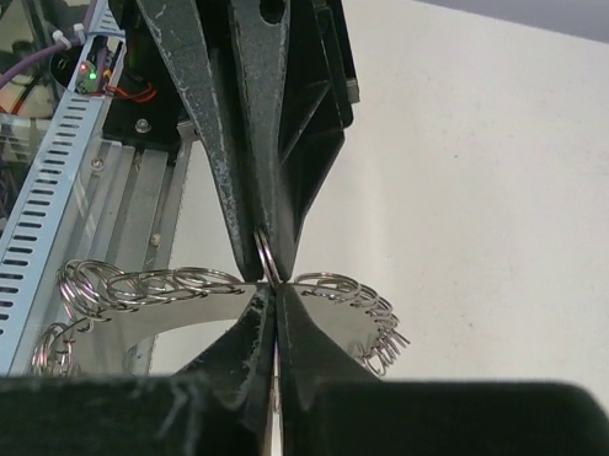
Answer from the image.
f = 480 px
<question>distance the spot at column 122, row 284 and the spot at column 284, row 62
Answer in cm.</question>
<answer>about 8.8 cm</answer>
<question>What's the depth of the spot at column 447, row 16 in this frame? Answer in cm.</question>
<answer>about 67.1 cm</answer>
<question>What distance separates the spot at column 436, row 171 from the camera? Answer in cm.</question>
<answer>about 49.7 cm</answer>
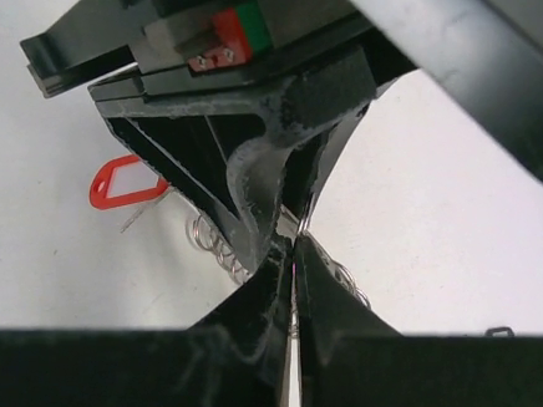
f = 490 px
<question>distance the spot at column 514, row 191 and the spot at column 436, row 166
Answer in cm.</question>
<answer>about 14.9 cm</answer>
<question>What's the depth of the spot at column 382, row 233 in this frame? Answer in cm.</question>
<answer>about 37.9 cm</answer>
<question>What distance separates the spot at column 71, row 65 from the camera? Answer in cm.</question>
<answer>about 12.1 cm</answer>
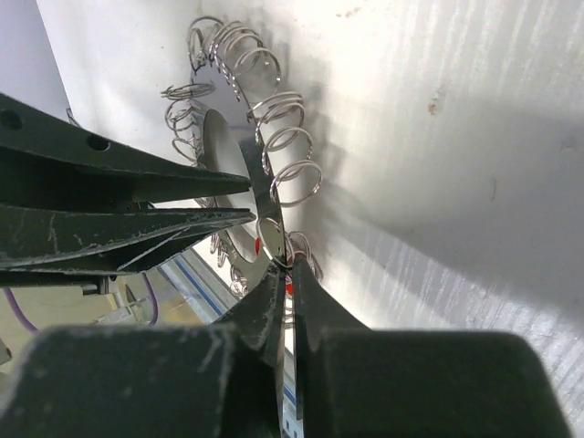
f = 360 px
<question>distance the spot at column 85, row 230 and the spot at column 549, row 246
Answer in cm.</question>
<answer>about 16.4 cm</answer>
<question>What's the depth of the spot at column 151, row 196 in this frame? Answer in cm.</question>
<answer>about 19.0 cm</answer>
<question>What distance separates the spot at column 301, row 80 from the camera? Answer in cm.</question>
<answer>about 14.8 cm</answer>
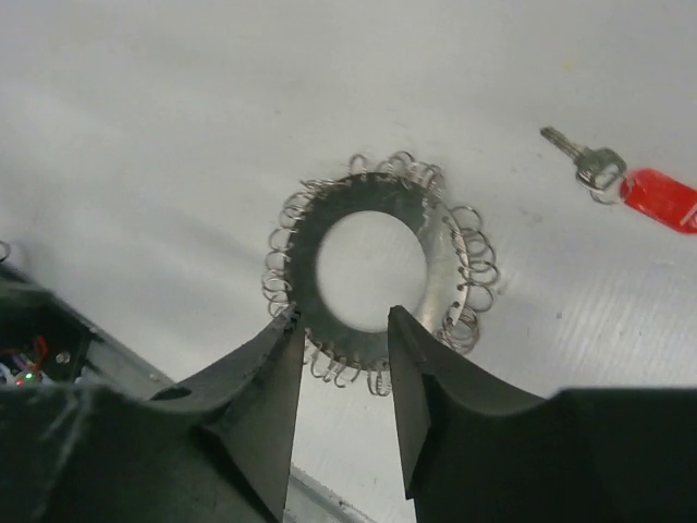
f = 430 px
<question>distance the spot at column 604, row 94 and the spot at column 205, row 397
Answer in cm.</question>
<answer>about 27.8 cm</answer>
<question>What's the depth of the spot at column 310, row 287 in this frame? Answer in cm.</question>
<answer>about 32.5 cm</answer>
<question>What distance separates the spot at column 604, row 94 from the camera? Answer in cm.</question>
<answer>about 24.8 cm</answer>
